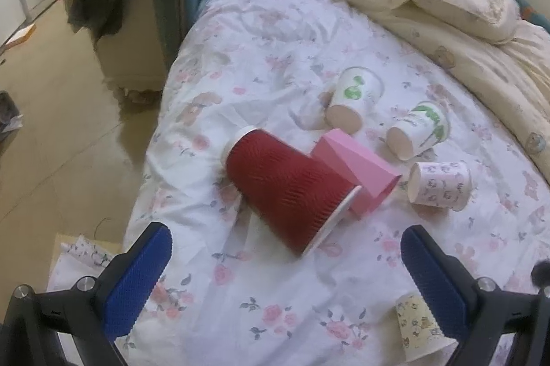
<question>To drag a selection box from the center of the cartoon-print paper cup at (361, 87) to the center of the red ribbed cup at (297, 195) in top-origin pixel coordinates, would the y displacement be negative or positive?</question>
<answer>positive</answer>
<question>Suppose the gripper picks items starting from the bottom of the frame and working up. Which of the cartoon-print paper cup at (361, 87) or the red ribbed cup at (297, 195) does it pick second?</question>
<answer>the cartoon-print paper cup</answer>
<question>In a list sorted by increasing x-coordinate, would an object exactly at the image centre come after or before the cartoon-print paper cup at (361, 87)?</question>
<answer>before</answer>
<question>Would a stick that only spans the distance from the camera to the cartoon-print paper cup at (361, 87) be long enough to touch the red ribbed cup at (297, 195) from the camera?</question>
<answer>yes</answer>
